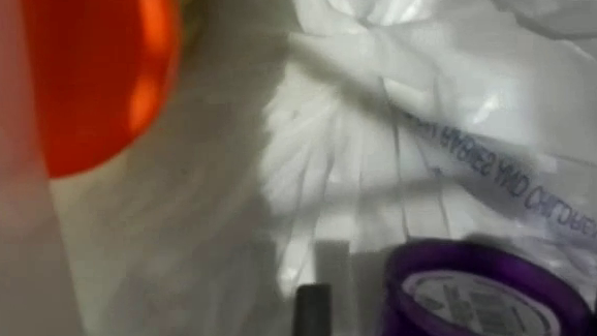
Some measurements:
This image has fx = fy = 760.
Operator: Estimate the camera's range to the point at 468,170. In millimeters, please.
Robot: 173 millimeters
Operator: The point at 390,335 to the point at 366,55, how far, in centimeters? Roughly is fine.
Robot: 6 centimeters
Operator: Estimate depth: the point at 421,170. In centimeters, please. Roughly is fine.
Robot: 17 centimeters
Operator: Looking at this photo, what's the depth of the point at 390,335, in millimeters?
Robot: 165 millimeters
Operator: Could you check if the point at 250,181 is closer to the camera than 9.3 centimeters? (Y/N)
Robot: N
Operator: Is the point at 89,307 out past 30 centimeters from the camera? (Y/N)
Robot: N
